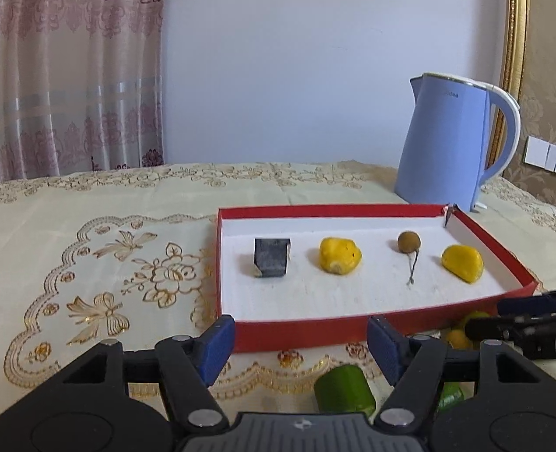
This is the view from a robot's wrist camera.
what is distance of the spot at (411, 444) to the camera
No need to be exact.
2 inches
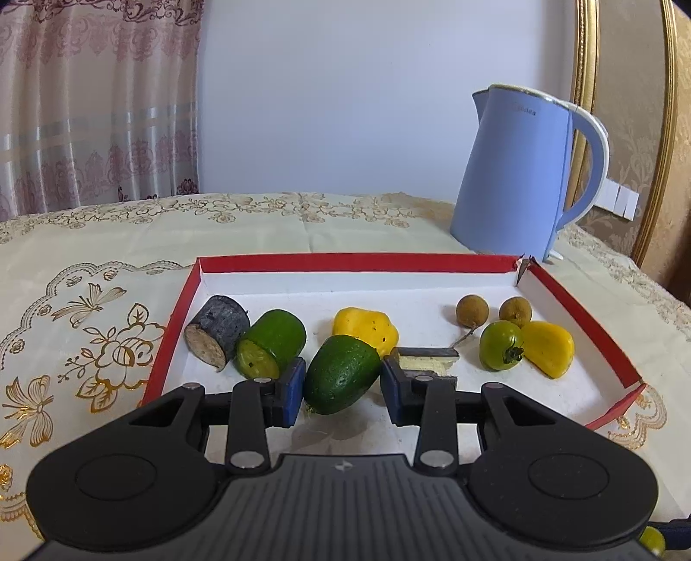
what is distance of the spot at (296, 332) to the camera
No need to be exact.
7 inches
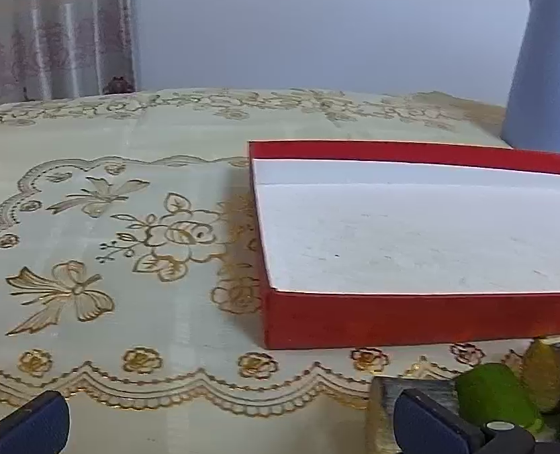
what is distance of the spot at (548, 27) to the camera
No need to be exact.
18 inches
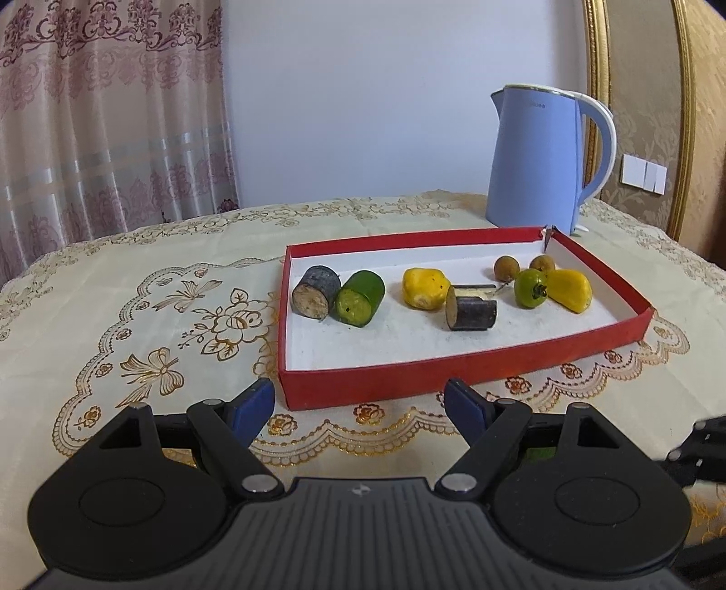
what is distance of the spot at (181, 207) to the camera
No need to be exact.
42 inches
